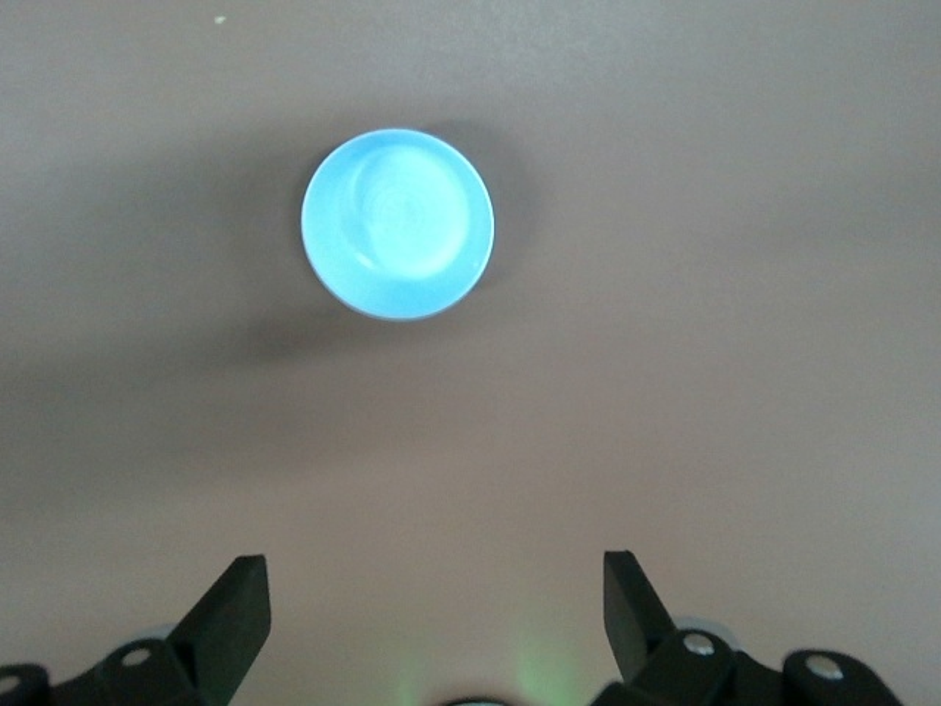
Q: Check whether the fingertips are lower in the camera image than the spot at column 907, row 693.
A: No.
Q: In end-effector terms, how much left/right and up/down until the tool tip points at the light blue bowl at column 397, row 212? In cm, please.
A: It needs 3.9cm to the left and 13.1cm up.
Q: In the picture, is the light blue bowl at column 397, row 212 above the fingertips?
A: Yes.
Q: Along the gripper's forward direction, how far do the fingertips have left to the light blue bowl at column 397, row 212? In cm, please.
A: Estimated 24.4cm.
